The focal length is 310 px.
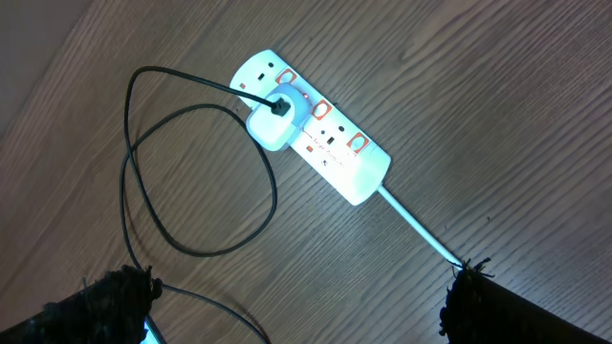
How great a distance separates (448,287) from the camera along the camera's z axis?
0.341m

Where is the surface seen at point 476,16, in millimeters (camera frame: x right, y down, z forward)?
(180, -160, 319)

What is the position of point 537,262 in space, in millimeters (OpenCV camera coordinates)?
(243, 95, 318)

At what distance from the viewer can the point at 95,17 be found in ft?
1.428

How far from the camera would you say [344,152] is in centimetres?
33.4

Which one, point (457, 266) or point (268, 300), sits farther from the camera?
point (268, 300)

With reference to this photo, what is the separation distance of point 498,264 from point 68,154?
0.589 metres

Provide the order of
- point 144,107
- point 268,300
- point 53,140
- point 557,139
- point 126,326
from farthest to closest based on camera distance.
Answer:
point 53,140 > point 144,107 > point 268,300 > point 557,139 > point 126,326

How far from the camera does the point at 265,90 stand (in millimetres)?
352

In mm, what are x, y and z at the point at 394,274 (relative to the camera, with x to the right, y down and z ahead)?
(105, 119, 355)

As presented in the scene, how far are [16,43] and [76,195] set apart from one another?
24.4 centimetres

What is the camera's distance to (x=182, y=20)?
1.318 ft

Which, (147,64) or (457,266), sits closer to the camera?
(457,266)

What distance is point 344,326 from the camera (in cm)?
37.3

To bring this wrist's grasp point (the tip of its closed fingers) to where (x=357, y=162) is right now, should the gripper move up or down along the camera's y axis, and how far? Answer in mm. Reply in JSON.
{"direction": "up", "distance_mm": 43}

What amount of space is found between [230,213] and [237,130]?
0.107 meters

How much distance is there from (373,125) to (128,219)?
361 mm

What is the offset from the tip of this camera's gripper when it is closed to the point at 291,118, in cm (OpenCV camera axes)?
(-1.2, -8.7, 21.8)

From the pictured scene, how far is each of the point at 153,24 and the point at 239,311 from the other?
39.8cm

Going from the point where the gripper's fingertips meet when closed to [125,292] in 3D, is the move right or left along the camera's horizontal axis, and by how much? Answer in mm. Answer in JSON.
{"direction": "left", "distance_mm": 46}

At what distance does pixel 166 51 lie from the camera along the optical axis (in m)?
0.410

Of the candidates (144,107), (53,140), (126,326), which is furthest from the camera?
(53,140)

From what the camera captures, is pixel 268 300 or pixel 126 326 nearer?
pixel 126 326

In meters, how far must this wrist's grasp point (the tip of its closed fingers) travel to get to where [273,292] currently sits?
0.323

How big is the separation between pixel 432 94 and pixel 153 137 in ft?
1.173

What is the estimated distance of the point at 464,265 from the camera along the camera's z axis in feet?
1.094

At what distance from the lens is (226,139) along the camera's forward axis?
0.396 m
